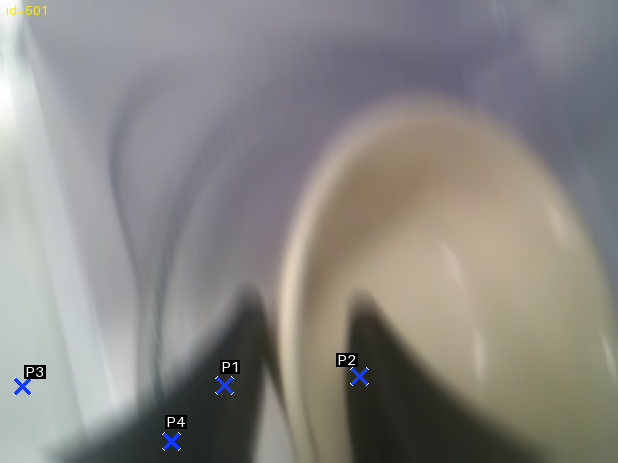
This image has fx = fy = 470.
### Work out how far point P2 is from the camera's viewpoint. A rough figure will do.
99 millimetres

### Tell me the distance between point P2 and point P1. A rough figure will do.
32 millimetres

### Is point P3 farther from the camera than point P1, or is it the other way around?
point P3

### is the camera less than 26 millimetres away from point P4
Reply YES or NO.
NO

